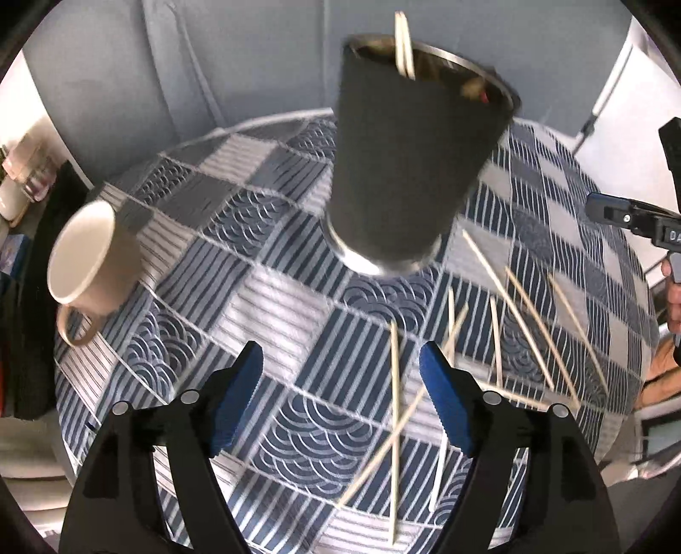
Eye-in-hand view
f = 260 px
depth of the dark tumbler seen at column 408, row 170 ... 130 millimeters
camera range to point column 502, row 200 ... 287 millimeters
range to point column 465, row 315 ... 216 millimeters
point column 365, row 147 distance from viewpoint ... 133 millimeters
